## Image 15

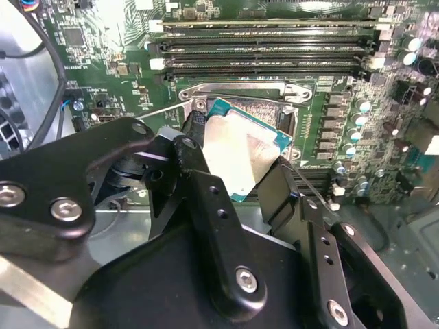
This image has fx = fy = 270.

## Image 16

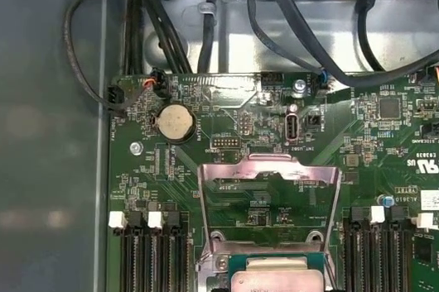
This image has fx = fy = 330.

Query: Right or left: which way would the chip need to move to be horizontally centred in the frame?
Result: left
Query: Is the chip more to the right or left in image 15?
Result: left
